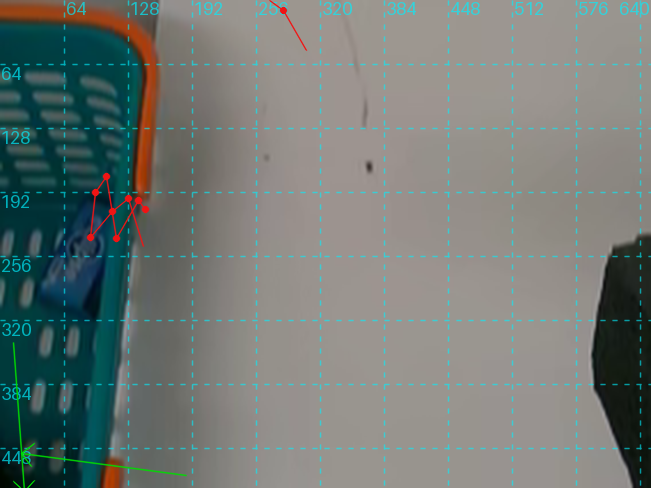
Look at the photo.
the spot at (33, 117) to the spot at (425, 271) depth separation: 87 millimeters
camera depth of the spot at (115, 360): 413 millimeters
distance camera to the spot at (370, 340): 463 millimeters
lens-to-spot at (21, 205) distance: 643 millimeters
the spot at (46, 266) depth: 611 millimeters
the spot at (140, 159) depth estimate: 432 millimeters
